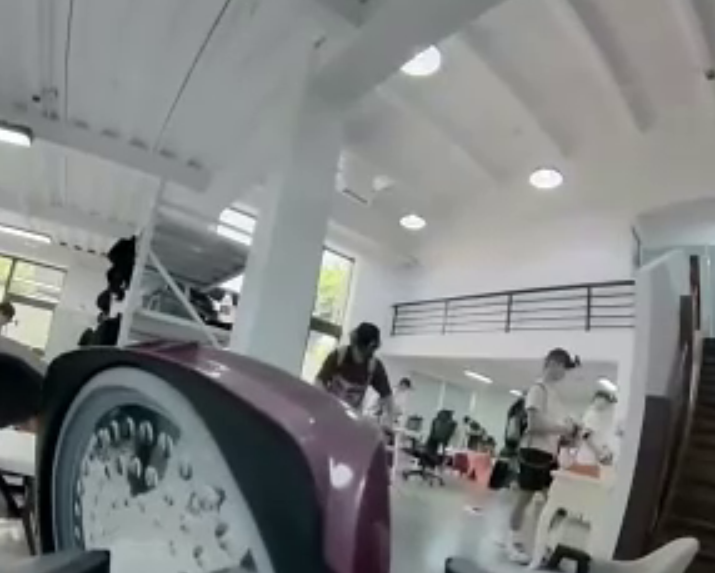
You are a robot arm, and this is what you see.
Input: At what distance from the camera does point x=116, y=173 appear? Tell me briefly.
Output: In this image, the depth of point x=116, y=173 is roughly 3.03 m.
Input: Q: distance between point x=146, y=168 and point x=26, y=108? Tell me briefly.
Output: The distance separating point x=146, y=168 and point x=26, y=108 is roughly 1.03 m.
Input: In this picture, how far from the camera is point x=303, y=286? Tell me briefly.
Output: Point x=303, y=286 has a depth from the camera of 1.53 m.
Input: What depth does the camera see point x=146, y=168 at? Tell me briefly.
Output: The camera is separated from point x=146, y=168 by 2.64 m.
